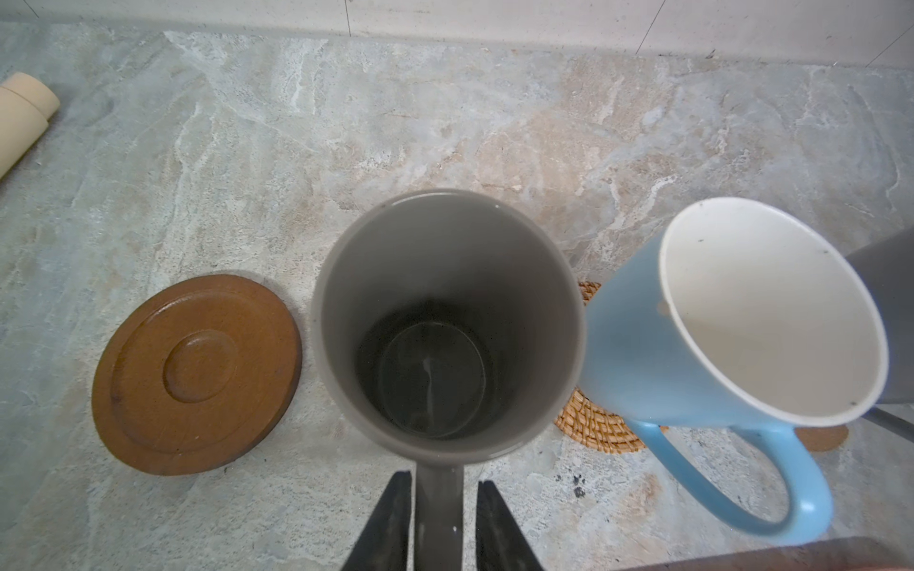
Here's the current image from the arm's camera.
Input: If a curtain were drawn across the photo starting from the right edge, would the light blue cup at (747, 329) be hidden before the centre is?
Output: Yes.
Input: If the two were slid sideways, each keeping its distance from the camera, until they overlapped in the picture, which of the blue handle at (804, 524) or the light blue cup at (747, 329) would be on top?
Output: The blue handle.
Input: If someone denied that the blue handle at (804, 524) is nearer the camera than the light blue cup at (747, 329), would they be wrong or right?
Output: Wrong.
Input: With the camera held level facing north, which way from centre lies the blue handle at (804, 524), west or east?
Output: East.
